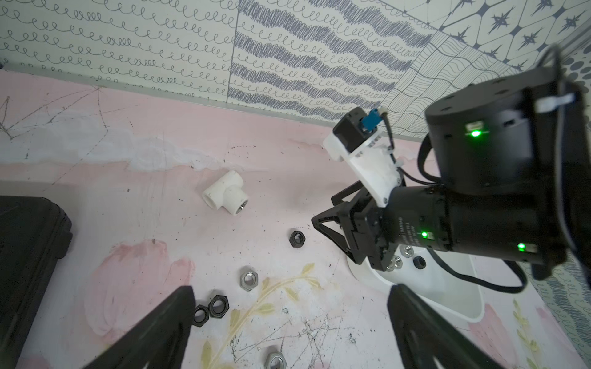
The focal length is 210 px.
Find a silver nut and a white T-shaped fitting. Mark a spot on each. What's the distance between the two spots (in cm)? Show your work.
Silver nut: pixel (249, 278), depth ≈ 29.6 cm
White T-shaped fitting: pixel (224, 194), depth ≈ 32.3 cm
Gap across the image ≈ 12.0 cm
Depth gap = 32.3 - 29.6 = 2.7 cm
Straight-line distance = √(gap across the image² + depth gap²) = √(12.0² + 2.7²) = 12.3 cm
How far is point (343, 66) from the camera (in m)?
0.472
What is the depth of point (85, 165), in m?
0.301
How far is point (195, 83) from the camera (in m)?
0.445
